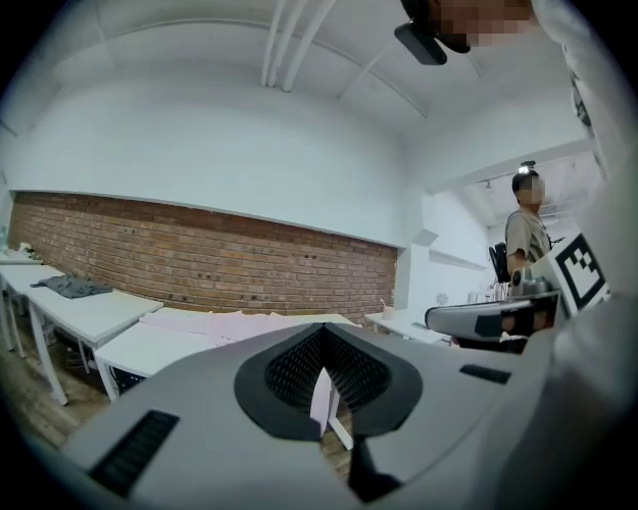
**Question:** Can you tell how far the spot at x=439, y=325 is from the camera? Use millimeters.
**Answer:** 127

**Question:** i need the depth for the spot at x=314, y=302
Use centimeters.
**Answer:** 87.4

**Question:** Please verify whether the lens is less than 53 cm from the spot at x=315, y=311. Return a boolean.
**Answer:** False

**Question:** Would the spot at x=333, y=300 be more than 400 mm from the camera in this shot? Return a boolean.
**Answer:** True

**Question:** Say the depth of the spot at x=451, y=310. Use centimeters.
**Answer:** 11.8

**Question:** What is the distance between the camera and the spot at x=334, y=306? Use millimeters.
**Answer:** 939

